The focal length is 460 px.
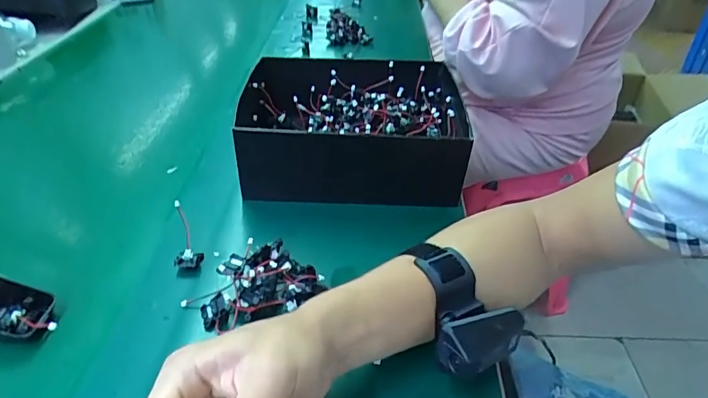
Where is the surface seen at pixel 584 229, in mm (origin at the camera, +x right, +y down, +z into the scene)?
(181, 24, 362)

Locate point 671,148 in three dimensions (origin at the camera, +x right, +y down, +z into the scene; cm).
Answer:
(19.5, -3.1, 28.2)

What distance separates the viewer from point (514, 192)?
1021 mm

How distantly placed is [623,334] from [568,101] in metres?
0.692

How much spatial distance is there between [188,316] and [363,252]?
16.3cm

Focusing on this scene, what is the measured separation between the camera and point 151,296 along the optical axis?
0.385 meters

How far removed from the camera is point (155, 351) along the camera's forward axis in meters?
0.359

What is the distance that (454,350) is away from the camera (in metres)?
0.293

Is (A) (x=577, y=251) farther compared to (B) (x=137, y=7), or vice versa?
(B) (x=137, y=7)

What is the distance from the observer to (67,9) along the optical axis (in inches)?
39.55

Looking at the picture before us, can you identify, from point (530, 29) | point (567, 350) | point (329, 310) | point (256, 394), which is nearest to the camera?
point (256, 394)

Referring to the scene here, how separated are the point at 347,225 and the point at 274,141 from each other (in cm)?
11.0

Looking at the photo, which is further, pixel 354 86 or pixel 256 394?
pixel 354 86

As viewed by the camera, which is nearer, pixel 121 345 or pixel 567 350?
pixel 121 345

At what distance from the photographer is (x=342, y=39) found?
88.0 centimetres

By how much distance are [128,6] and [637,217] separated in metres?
1.344

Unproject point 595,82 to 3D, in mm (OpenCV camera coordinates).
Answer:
(447, -216, 852)

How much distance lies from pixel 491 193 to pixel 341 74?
0.569 metres

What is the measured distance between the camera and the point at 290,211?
47.5 cm

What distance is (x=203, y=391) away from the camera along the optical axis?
0.759 feet

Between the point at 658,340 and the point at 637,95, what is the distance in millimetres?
803

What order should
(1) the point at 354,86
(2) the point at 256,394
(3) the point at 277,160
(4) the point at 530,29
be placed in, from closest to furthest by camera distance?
1. (2) the point at 256,394
2. (3) the point at 277,160
3. (1) the point at 354,86
4. (4) the point at 530,29

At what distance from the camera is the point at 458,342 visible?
291mm
